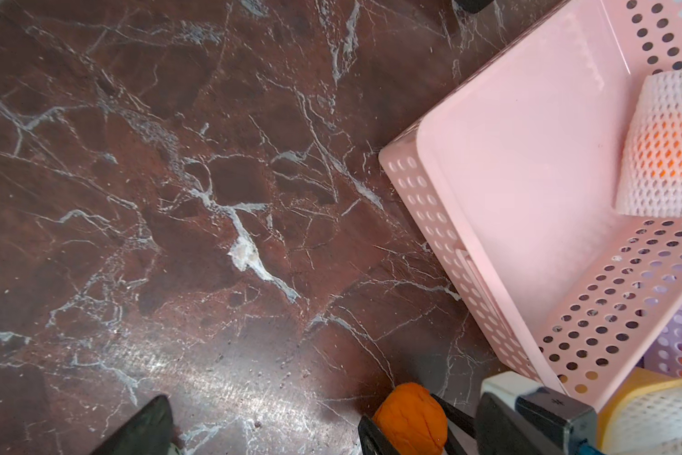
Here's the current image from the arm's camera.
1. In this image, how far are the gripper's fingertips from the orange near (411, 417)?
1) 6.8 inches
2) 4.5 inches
1) 6.8 inches
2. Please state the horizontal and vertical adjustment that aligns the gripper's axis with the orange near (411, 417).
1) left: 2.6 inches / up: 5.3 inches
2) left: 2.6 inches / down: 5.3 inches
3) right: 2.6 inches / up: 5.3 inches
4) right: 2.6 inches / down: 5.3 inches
4) right: 2.6 inches / down: 5.3 inches
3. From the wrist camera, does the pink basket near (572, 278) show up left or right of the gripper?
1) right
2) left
1) right
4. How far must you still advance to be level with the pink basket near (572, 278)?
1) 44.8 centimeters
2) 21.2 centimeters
2) 21.2 centimeters
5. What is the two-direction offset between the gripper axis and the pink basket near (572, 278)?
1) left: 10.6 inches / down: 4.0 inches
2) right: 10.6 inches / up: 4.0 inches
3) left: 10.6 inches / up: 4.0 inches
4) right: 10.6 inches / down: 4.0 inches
4) right: 10.6 inches / down: 4.0 inches
